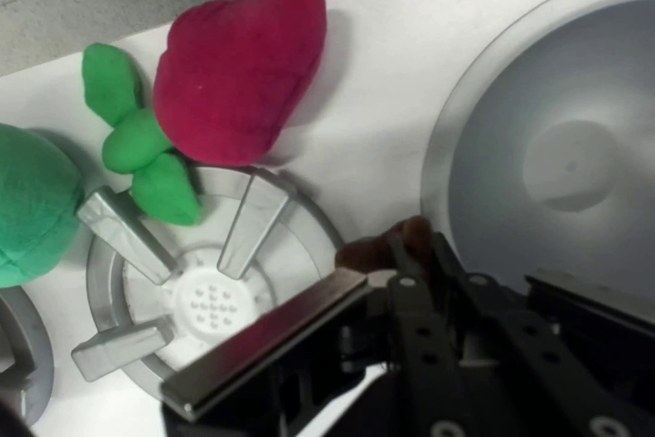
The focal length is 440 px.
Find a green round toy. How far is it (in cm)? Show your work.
Position in the image: (17, 178)
Endpoints: (18, 128), (18, 284)
Size in pixels = 284 - 128 = 156 px
True size ≈ 6.3 cm
Depth = focal length * true size / size in pixels = 440 * 6.3 / 156 = 17.8 cm
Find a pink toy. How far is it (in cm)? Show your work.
Position in the image: (238, 61)
Endpoints: (155, 83), (309, 83)
Size in pixels = 309 - 155 = 154 px
True size ≈ 5.6 cm
Depth = focal length * true size / size in pixels = 440 * 5.6 / 154 = 16.0 cm
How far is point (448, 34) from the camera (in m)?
0.177
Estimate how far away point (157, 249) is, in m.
0.193
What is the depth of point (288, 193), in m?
0.177
